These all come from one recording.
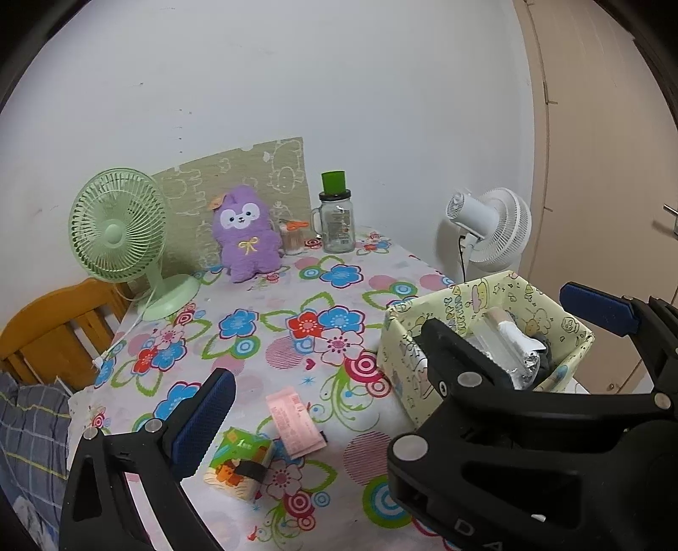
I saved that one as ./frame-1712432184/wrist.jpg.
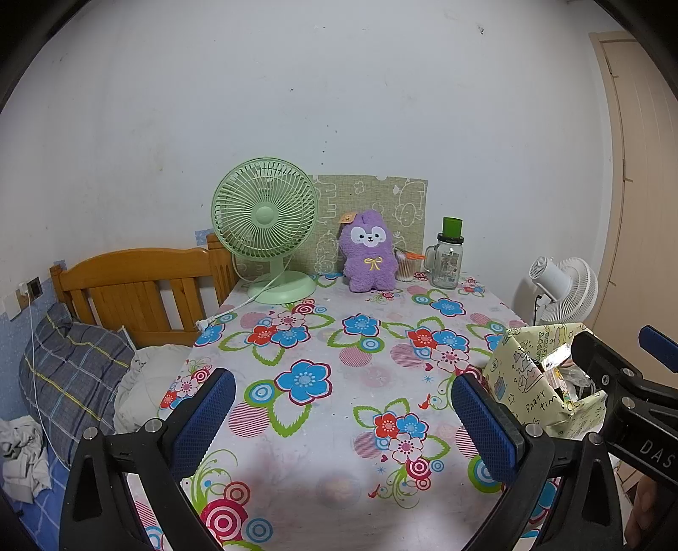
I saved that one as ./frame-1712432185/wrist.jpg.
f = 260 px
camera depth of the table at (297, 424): 11.6 inches
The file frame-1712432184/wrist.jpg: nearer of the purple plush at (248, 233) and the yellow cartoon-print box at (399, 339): The yellow cartoon-print box
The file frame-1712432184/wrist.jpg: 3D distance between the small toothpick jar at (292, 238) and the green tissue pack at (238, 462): 19.8 inches
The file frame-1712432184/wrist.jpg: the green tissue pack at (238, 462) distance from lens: 7.8 inches
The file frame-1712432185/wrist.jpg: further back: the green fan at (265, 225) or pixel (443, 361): The green fan at (265, 225)
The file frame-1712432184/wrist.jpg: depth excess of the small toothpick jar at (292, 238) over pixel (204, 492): 16.5 inches
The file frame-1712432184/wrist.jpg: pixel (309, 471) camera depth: 8.3 inches
